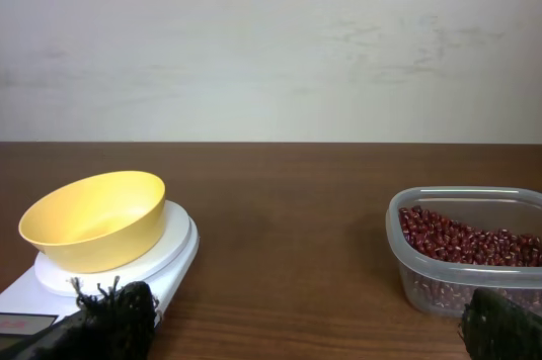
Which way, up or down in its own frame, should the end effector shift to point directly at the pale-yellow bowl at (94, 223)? down
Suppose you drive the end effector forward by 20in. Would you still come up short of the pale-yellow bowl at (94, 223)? no
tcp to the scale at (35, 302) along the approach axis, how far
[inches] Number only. 5.5
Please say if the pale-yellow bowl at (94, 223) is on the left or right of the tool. left
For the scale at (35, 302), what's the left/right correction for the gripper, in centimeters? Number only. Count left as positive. 24.2
